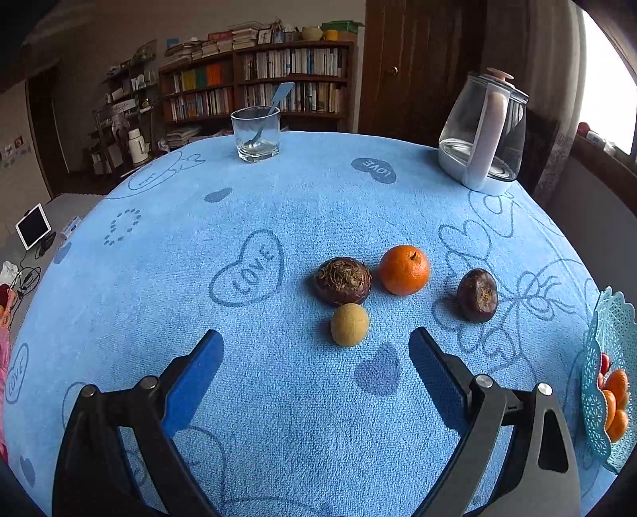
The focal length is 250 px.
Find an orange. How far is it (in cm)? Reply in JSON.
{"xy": [404, 269], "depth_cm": 16.6}
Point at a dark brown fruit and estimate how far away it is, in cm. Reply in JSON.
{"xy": [343, 280], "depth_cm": 16.7}
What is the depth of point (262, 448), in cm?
10.6
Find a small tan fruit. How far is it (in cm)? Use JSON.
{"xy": [349, 324], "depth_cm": 14.4}
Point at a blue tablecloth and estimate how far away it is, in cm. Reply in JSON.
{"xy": [278, 222], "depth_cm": 23.5}
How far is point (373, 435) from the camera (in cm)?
11.3
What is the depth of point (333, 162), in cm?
33.5
